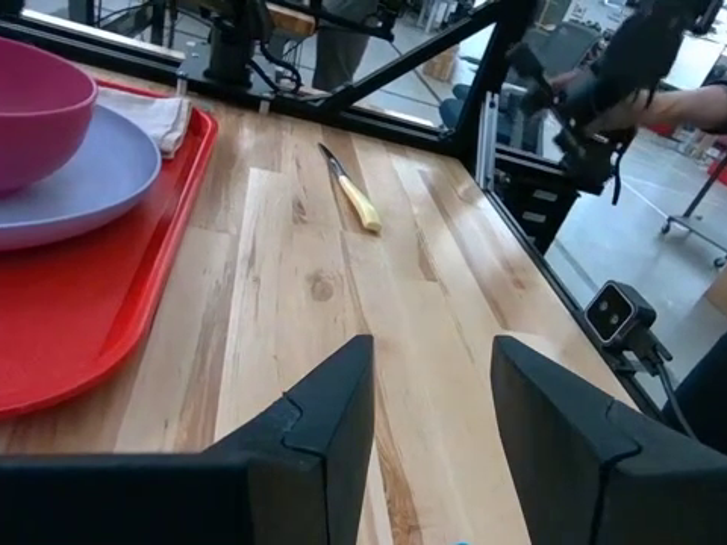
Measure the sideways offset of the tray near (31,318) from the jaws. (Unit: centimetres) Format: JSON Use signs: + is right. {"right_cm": -21.4}
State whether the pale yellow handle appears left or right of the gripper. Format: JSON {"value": "left"}
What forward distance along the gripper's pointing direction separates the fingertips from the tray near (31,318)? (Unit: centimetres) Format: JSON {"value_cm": 15.0}
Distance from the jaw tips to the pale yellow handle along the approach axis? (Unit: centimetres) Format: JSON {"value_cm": 41.1}
